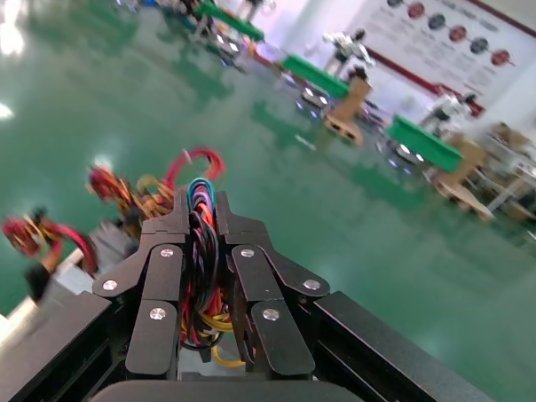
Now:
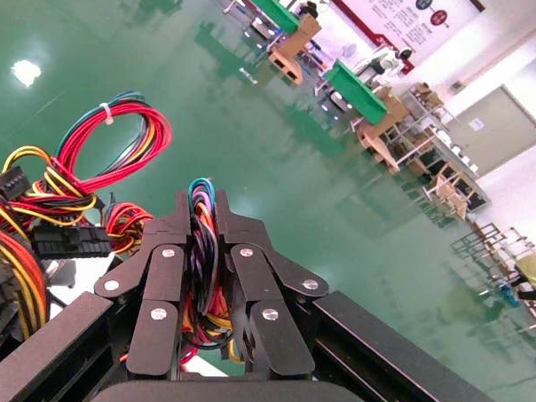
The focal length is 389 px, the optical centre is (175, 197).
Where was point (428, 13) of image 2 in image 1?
[486, 56]
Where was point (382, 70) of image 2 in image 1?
[446, 117]
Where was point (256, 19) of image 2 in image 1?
[306, 91]
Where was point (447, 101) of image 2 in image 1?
[534, 137]
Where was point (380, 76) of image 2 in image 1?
[446, 124]
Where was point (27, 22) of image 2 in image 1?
[107, 125]
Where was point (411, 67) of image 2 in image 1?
[481, 109]
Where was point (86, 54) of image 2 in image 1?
[156, 144]
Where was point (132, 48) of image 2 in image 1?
[195, 133]
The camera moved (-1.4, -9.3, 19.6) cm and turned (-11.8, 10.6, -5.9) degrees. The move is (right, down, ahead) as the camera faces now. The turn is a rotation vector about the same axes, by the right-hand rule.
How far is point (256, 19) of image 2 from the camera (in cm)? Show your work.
Same point in image 1: (306, 91)
Lens distortion: small
With the camera's turn undone = (306, 91) rotated by (11.8, -10.6, 5.9) degrees = (251, 17)
Disparity in x = 251 − 256 = -5 px, too small to triangulate
Estimated depth ≈ 535.2 cm
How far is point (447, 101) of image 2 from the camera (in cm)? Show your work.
Same point in image 1: (534, 137)
Lens distortion: small
With the camera's turn undone = (534, 137) rotated by (11.8, -10.6, 5.9) degrees = (438, 97)
Disparity in x = 438 − 447 = -9 px, too small to triangulate
Estimated depth ≈ 630.0 cm
